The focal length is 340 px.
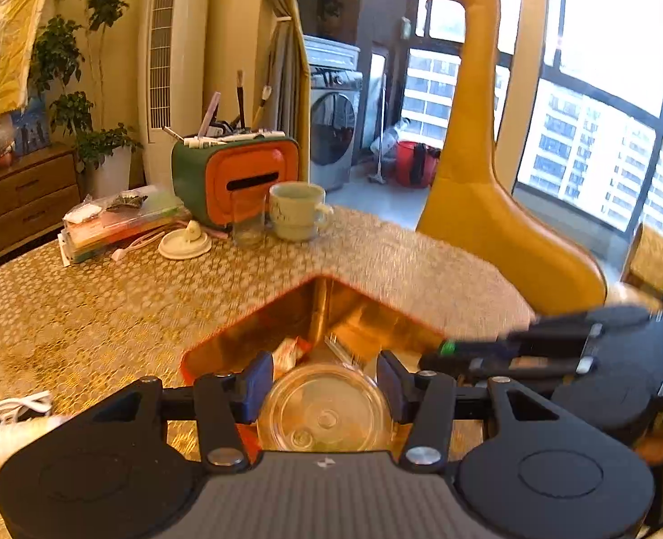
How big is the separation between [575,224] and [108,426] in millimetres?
2971

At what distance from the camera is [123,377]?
279 mm

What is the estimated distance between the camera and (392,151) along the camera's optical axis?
8.731 ft

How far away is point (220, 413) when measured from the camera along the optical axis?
0.074 metres

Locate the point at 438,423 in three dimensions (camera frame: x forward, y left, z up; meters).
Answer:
(0.070, -0.025, -0.036)

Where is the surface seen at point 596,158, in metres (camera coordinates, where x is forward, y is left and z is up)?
(1.974, -2.126, 0.902)

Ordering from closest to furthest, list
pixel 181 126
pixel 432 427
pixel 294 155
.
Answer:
pixel 432 427, pixel 294 155, pixel 181 126

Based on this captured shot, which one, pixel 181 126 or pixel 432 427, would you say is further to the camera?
pixel 181 126

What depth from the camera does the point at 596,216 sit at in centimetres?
212.7

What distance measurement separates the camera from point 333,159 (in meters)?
2.149

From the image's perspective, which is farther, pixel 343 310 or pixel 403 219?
pixel 403 219

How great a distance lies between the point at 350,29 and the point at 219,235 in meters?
2.102

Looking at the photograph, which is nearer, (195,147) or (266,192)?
(195,147)

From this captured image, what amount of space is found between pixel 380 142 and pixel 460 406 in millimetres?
2783

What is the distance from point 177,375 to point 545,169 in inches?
114.41

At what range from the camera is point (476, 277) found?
1.659 ft

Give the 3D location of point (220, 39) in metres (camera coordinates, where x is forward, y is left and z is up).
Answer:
(1.369, 0.558, 1.183)

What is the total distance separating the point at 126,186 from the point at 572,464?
6.044 ft

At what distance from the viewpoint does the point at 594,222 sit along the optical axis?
6.979 ft

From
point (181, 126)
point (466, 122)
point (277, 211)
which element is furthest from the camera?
point (181, 126)

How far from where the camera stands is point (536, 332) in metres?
0.175

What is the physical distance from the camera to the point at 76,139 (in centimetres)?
116.9

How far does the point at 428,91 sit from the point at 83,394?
302.5cm
